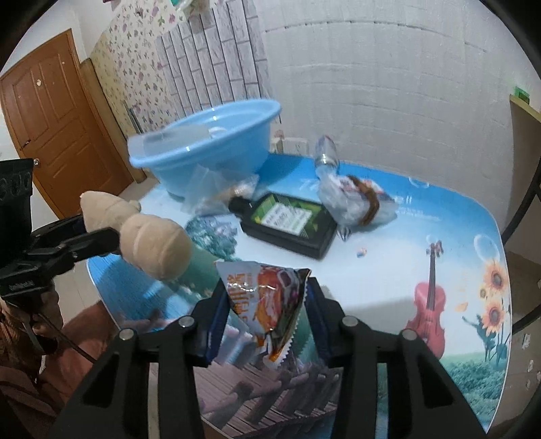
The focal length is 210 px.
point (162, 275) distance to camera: 13.7 centimetres
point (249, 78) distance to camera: 67.2 centimetres
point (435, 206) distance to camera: 20.1 centimetres
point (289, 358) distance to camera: 12.9 centimetres
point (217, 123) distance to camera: 38.3 centimetres
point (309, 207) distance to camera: 20.5 centimetres
